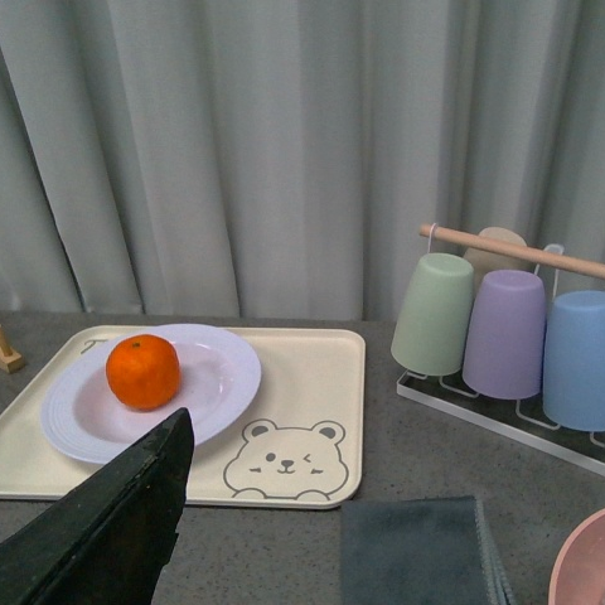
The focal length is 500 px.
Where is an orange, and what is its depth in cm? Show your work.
Location: (141, 368)
Edge pixels: (143, 334), (143, 409)
Size in pixels = 409 - 334 = 75 px
Actual size ≈ 7.8 cm
Depth = focal length · actual size / size in pixels = 500 · 7.8 / 75 = 52.0 cm
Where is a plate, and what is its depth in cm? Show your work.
Location: (86, 422)
Edge pixels: (41, 412), (259, 368)
Size in pixels = √((259 - 41)² + (412 - 368)²) = 222 px
Actual size ≈ 22.1 cm
Depth = focal length · actual size / size in pixels = 500 · 22.1 / 222 = 49.8 cm
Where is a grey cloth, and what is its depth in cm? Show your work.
Location: (411, 551)
Edge pixels: (342, 550), (495, 550)
Size in pixels = 495 - 342 = 153 px
Actual size ≈ 11.9 cm
Depth = focal length · actual size / size in pixels = 500 · 11.9 / 153 = 38.9 cm
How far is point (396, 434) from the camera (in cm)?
51.2
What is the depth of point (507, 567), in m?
0.386
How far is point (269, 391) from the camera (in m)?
0.572
